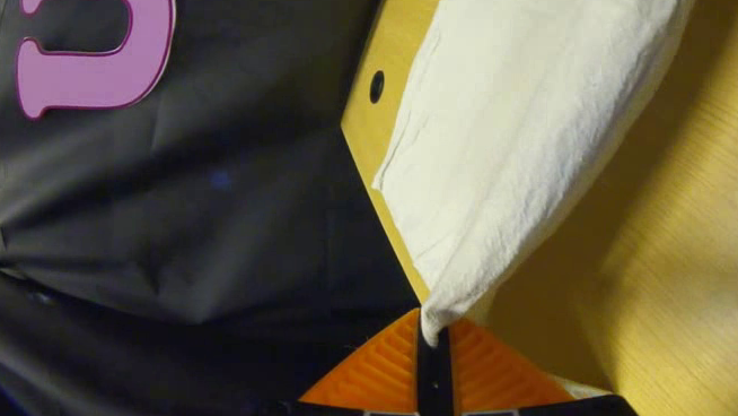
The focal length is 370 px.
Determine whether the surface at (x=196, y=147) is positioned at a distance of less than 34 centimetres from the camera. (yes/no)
no
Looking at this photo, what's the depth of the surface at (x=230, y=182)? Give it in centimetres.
58.3 centimetres, roughly.
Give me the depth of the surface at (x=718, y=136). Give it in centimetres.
Around 7.9 centimetres.
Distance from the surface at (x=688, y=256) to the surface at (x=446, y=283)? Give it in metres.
It's about 0.094 metres.
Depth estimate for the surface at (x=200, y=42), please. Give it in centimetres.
43.1 centimetres, roughly.
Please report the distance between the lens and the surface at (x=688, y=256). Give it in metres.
Its depth is about 0.093 metres.
